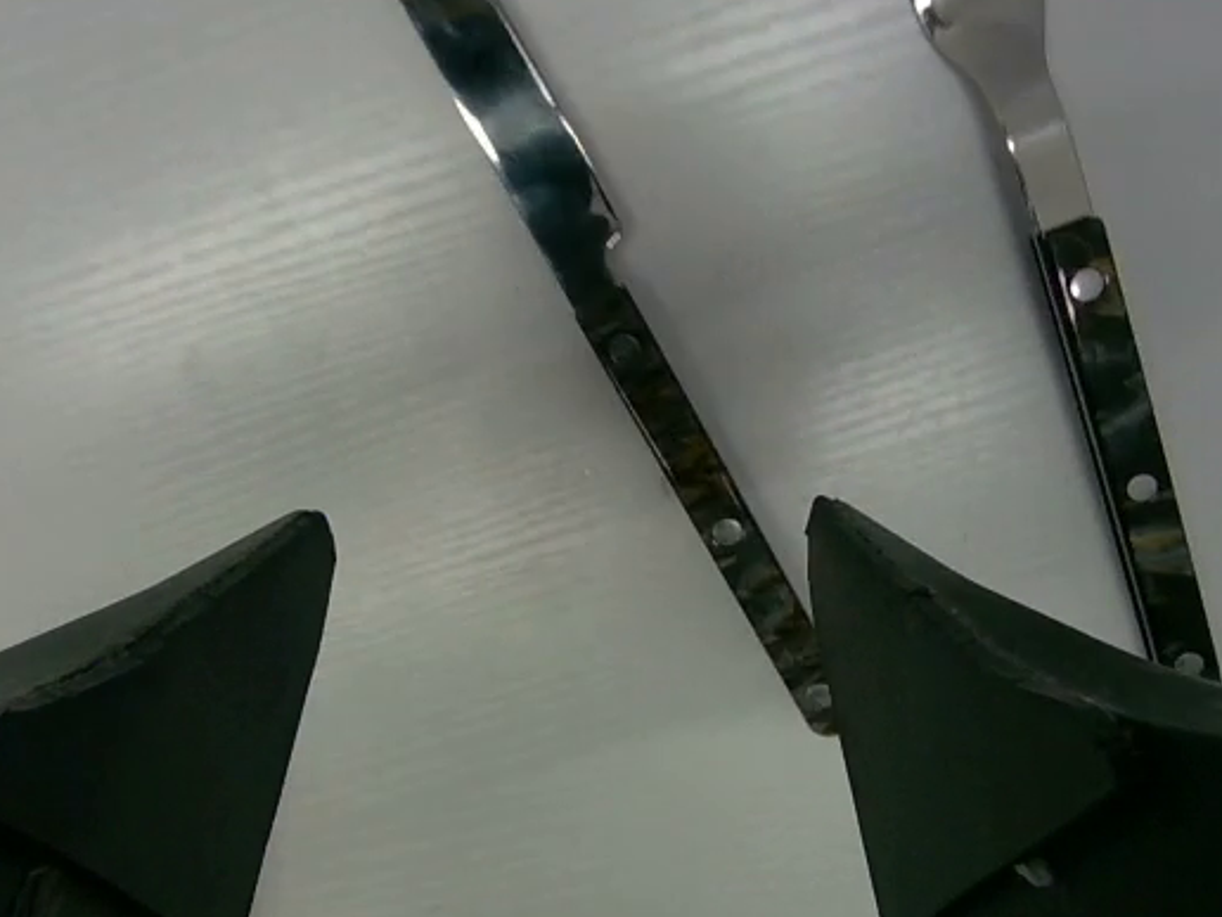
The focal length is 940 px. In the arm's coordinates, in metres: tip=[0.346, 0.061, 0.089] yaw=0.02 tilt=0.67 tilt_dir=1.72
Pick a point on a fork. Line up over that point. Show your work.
Fork: pixel (1045, 143)
Where the gripper would land: (607, 432)
Gap right in the picture ≈ 0.089 m
Gap up in the picture ≈ 0.061 m
Picture right, in the arm's axes = (cos(yaw), sin(yaw)) = (cos(0.02), sin(0.02)) = (1.000, 0.020)
Picture up, in the arm's axes = (-sin(yaw), cos(yaw)) = (-0.020, 1.000)
Move = gap right × picture right + gap up × picture up = 0.089 × (1.000, 0.020) + 0.061 × (-0.020, 1.000) = (0.088, 0.063) m
New position = tip + move = (0.346, 0.061) + (0.088, 0.063) = (0.434, 0.124) m
Distance to move = √(0.088² + 0.063²) = 0.108 m
Lined up already (within 0.02 m)? 0.108 ≥ 0.02, so no
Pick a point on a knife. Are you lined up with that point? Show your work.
Knife: pixel (550, 188)
Where the gripper would land: (607, 432)
Gap right in the picture ≈ -0.010 m
Gap up in the picture ≈ 0.053 m
Picture right, in the arm's axes = (cos(yaw), sin(yaw)) = (cos(0.02), sin(0.02)) = (1.000, 0.020)
Picture up, in the arm's axes = (-sin(yaw), cos(yaw)) = (-0.020, 1.000)
Move = gap right × picture right + gap up × picture up = -0.010 × (1.000, 0.020) + 0.053 × (-0.020, 1.000) = (-0.011, 0.053) m
New position = tip + move = (0.346, 0.061) + (-0.011, 0.053) = (0.335, 0.114) m
Distance to move = √((-0.011)² + 0.053²) = 0.054 m
Lined up (within 0.02 m)? 0.054 ≥ 0.02, so no
